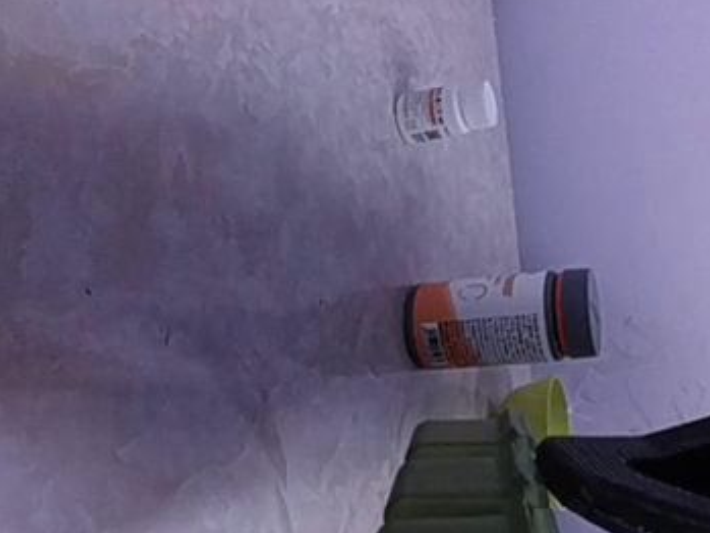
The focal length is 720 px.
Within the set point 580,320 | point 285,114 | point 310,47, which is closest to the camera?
point 285,114

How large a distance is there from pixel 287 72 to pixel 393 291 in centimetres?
14.5

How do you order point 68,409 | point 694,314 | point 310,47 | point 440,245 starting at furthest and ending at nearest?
point 694,314 → point 440,245 → point 310,47 → point 68,409

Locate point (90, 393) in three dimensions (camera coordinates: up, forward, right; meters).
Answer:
(-0.036, 0.195, -0.076)

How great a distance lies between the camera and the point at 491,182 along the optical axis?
0.651 meters

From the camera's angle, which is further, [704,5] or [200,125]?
[704,5]

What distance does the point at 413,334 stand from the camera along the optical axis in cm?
41.6

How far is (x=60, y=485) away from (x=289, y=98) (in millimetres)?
203

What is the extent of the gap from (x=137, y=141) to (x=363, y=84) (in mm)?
204

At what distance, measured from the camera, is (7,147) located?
17.7 cm

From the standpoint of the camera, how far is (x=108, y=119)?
0.215 metres

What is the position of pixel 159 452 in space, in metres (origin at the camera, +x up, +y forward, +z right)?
(-0.058, 0.218, -0.063)

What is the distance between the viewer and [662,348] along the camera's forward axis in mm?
734

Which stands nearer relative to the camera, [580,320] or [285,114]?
[285,114]

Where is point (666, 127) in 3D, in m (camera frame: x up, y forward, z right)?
(0.159, 0.744, 0.346)

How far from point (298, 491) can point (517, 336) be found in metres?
0.161

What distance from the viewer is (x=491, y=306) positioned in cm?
39.6

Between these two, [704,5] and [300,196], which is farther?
[704,5]

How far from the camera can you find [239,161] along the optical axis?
28.0cm

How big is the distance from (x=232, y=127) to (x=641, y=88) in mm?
627

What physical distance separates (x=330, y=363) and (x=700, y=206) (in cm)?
56.5

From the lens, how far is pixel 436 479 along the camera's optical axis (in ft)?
0.328

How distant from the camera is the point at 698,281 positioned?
0.721m
